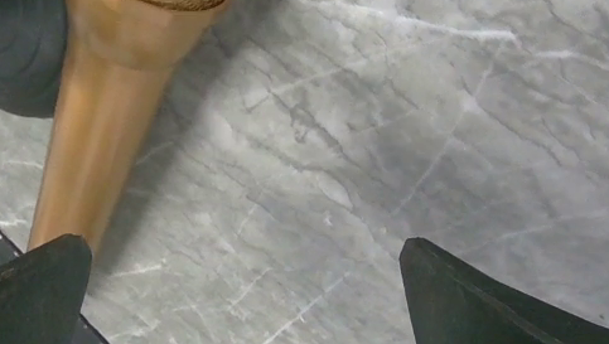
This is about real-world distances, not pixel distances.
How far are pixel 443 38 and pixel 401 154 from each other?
3.9cm

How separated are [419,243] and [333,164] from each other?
0.187 feet

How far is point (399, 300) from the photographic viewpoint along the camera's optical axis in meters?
0.20

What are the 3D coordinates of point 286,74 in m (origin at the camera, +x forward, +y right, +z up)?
(0.182, -0.006, 0.032)

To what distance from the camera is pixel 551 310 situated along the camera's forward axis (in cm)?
9.7

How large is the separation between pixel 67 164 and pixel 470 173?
139 mm

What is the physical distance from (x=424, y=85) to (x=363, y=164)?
3.4 cm

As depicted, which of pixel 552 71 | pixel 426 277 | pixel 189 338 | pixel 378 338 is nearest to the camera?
pixel 426 277

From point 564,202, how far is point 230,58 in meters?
0.11

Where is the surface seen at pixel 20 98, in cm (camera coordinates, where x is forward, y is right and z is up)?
(21.9, -11.8, 3.1)

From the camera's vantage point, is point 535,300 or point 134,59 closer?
point 535,300

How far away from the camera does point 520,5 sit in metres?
0.14

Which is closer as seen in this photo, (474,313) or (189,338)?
(474,313)

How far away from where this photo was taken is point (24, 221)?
28.8 cm

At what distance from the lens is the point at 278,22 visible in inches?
6.89

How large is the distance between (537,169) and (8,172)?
249 millimetres

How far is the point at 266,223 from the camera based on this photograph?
214 mm

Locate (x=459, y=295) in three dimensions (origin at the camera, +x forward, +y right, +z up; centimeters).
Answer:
(10.8, 3.0, -2.4)

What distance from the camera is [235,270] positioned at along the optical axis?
0.23 metres

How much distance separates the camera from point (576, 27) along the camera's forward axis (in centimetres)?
14.2

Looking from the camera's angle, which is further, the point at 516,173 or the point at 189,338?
the point at 189,338

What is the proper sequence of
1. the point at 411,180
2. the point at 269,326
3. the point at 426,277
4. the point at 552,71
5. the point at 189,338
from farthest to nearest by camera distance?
1. the point at 189,338
2. the point at 269,326
3. the point at 411,180
4. the point at 552,71
5. the point at 426,277

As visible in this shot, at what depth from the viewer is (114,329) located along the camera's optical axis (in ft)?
0.97
